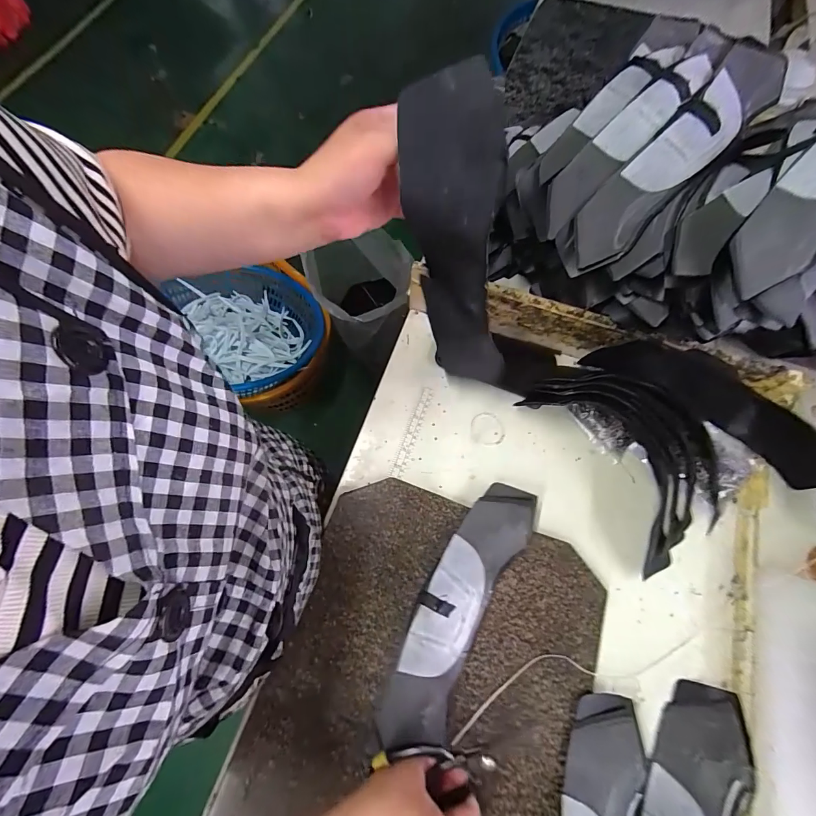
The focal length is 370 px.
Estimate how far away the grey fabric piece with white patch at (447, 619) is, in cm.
41.7
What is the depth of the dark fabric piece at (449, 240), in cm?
36.9
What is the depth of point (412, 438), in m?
0.520
